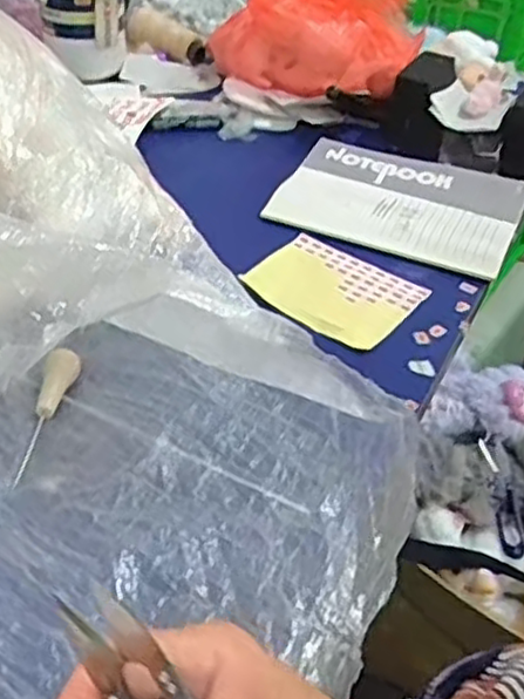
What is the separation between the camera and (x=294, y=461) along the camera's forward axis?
0.473 meters

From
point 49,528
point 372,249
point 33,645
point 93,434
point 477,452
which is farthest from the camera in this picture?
point 477,452

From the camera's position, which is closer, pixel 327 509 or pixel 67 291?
pixel 67 291

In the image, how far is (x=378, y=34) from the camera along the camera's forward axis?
82.2 cm

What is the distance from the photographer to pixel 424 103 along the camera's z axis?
760 millimetres

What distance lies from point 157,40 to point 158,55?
0.062ft

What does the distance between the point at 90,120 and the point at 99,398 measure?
190 millimetres

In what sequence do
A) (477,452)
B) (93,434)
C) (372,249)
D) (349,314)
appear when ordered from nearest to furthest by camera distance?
1. (93,434)
2. (349,314)
3. (372,249)
4. (477,452)

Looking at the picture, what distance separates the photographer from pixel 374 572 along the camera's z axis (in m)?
0.424

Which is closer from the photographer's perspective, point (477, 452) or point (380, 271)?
point (380, 271)

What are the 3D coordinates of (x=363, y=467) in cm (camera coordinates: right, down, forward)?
(5.7, 6.6, 46.3)

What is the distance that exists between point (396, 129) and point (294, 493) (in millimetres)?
471

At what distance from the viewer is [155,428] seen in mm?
476

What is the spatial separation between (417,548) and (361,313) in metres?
0.307

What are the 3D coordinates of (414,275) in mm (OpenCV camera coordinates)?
(120, -59, 634)

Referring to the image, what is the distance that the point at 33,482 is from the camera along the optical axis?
44.5 cm

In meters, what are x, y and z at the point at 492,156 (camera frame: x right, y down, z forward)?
(0.212, -0.178, 0.734)

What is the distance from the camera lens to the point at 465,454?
2.765ft

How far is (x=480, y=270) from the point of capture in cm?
63.2

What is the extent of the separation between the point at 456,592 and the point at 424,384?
31.6cm

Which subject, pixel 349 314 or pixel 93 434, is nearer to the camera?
pixel 93 434

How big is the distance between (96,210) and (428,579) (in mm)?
491

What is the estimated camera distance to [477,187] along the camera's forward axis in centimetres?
72.2
